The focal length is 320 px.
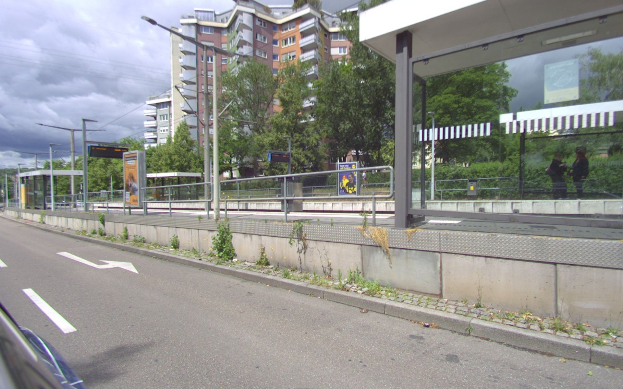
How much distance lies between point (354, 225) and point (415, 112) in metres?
1.91

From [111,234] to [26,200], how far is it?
68.3ft

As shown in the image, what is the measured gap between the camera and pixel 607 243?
316 centimetres

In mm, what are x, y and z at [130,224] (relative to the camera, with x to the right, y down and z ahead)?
(-5969, 1029, 11003)

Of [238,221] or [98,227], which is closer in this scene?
[238,221]

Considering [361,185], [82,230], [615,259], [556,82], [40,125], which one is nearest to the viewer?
[615,259]

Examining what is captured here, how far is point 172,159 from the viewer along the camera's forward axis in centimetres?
4451

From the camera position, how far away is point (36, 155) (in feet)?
192

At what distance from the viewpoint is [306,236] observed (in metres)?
5.71

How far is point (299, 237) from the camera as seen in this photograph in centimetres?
581

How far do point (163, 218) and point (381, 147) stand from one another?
2704cm

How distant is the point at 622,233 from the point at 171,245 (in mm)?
9063

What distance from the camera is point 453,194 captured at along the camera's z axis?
75.7 ft

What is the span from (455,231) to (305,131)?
98.0 ft

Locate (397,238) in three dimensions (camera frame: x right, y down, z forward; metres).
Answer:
(1.29, 0.62, 4.57)

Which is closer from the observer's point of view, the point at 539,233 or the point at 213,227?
the point at 539,233

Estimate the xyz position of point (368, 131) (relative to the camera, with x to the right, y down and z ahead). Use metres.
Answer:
(5.99, -5.92, 31.58)

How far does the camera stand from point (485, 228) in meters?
4.17

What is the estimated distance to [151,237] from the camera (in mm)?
9965

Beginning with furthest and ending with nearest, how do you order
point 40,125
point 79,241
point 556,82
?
1. point 40,125
2. point 79,241
3. point 556,82

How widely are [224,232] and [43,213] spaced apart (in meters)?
20.0

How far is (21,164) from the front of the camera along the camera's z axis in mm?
29629

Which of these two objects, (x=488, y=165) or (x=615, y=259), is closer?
(x=615, y=259)
